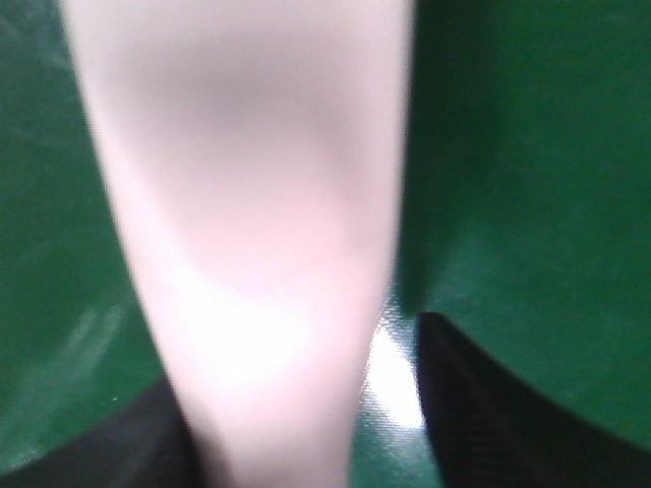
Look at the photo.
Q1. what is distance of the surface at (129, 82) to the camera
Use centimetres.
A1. The camera is 7 centimetres from the surface at (129, 82).

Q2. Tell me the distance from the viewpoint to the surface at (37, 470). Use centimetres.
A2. Maybe 7 centimetres.

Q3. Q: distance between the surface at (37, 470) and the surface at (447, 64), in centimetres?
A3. The distance is about 11 centimetres.

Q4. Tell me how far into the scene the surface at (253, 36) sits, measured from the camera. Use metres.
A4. It's 0.07 metres away.

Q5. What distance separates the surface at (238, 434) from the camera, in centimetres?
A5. About 9 centimetres.

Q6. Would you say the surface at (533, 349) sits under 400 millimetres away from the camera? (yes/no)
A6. yes

